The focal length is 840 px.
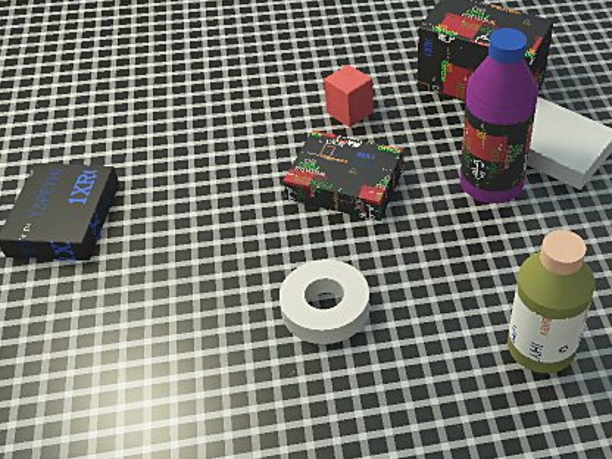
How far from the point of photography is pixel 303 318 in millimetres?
658

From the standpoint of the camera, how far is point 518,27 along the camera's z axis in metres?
0.81

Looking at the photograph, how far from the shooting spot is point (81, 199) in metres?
0.76

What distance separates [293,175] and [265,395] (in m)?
0.21

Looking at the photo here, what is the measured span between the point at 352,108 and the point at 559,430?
379 mm

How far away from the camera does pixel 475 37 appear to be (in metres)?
0.80

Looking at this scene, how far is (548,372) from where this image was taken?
0.62 meters

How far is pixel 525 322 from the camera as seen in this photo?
595mm

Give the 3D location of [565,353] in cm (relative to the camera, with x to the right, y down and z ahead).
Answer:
(19.5, 9.4, 60.8)

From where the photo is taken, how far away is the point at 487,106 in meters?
0.68

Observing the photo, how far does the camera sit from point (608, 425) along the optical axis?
1.931ft

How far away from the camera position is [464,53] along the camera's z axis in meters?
0.81

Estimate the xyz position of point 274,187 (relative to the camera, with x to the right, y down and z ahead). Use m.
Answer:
(-0.028, -0.039, 0.788)

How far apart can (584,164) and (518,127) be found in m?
0.10

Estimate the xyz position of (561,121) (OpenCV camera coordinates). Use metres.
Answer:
(0.246, -0.106, 0.790)
